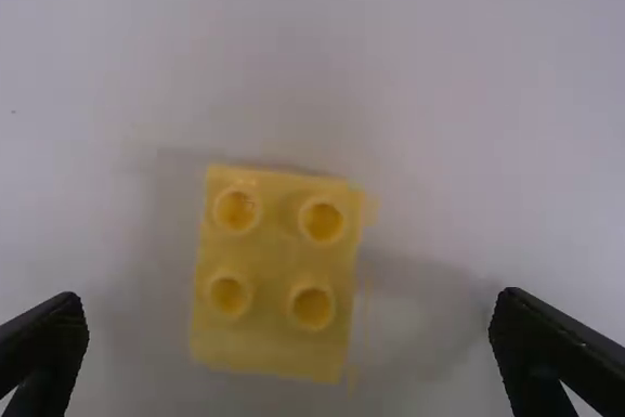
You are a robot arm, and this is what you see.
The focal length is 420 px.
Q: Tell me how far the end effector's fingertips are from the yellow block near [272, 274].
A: 1.4 centimeters, roughly.
